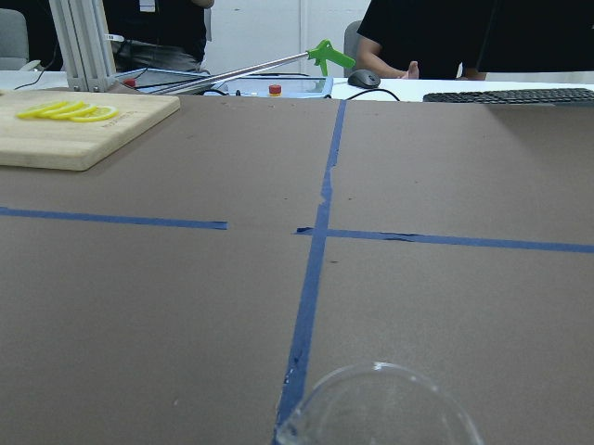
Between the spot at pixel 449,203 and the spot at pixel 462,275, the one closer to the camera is the spot at pixel 462,275.
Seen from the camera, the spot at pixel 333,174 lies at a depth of forty-two centimetres.
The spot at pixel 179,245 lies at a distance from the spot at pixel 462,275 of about nineteen centimetres.
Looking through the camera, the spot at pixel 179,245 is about thirty-one centimetres away.
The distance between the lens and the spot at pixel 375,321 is twenty-four centimetres.
